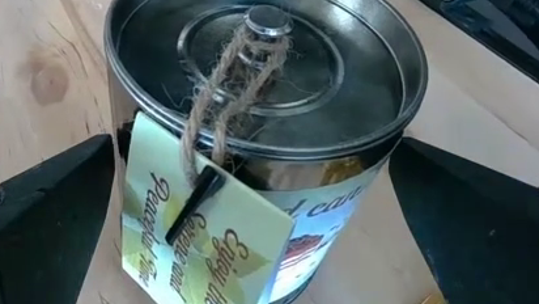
Measured at the fingertips, my distance to the silver-grey ribbed candle stick holder seen at (260, 87) is 2.5 cm.
